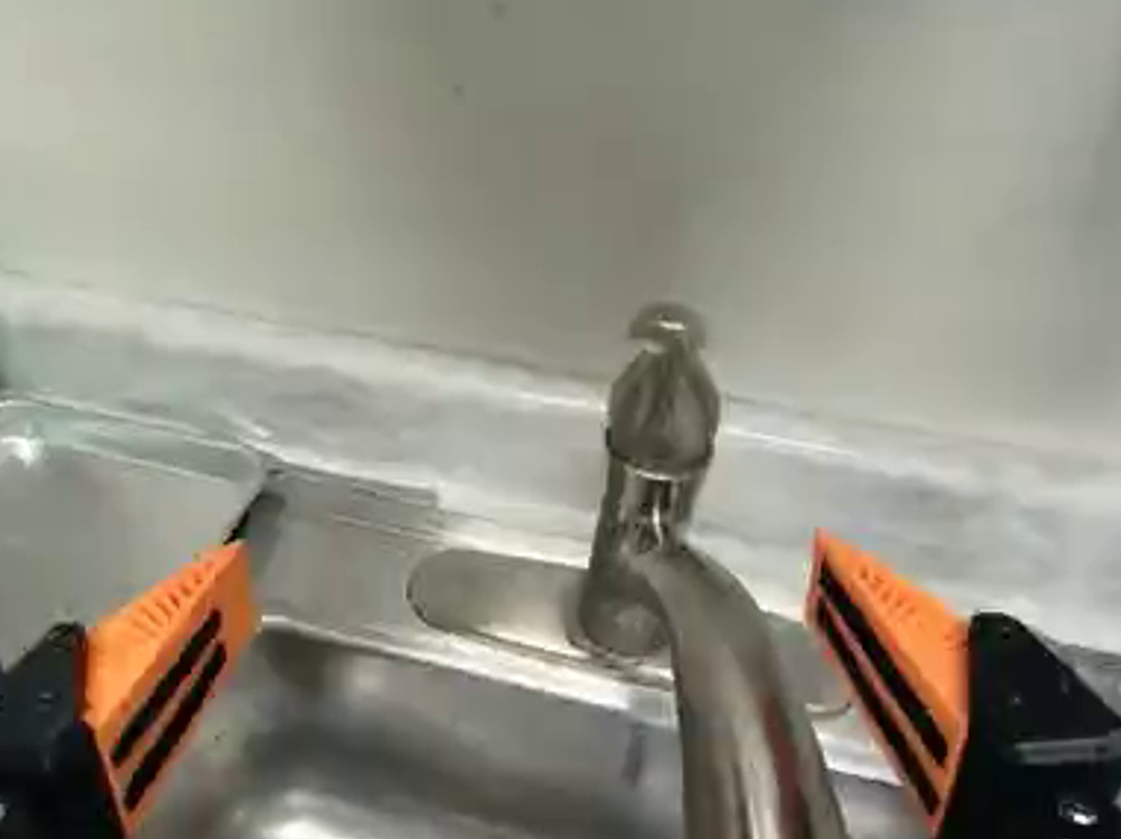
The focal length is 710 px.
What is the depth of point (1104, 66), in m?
0.268
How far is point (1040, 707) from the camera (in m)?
0.112
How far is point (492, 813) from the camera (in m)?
0.481
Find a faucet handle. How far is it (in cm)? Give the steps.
Pixel: (663, 398)
Endpoints: (617, 384), (716, 393)
Size in pixels = sqrt((716 - 617)^2 + (393 - 384)^2) = 99 px
Real size ≈ 4.0 cm
Depth = focal length * real size / size in pixels = 710 * 4.0 / 99 = 28.7 cm
